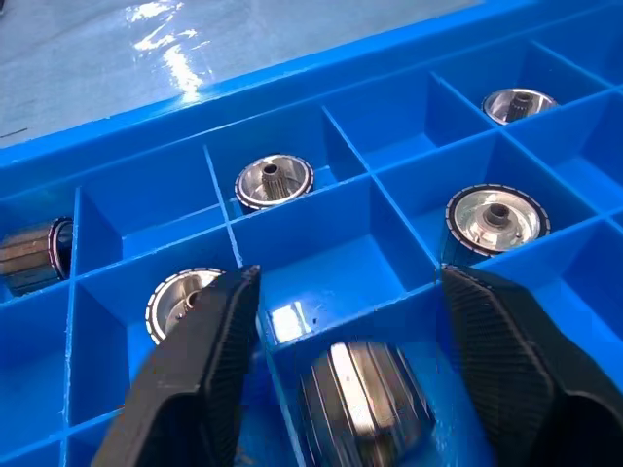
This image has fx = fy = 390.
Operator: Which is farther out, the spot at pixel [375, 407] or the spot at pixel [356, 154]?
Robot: The spot at pixel [356, 154].
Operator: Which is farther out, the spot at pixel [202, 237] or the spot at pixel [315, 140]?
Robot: The spot at pixel [315, 140].
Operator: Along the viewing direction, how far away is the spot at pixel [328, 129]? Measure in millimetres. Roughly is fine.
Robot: Somewhere near 166 millimetres.
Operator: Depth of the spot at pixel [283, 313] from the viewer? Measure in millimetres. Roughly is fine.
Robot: Roughly 149 millimetres.
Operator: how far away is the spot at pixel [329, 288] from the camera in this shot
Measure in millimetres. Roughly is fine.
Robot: Depth: 153 millimetres.
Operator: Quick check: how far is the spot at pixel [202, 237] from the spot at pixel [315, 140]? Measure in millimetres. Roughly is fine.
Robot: ~73 millimetres
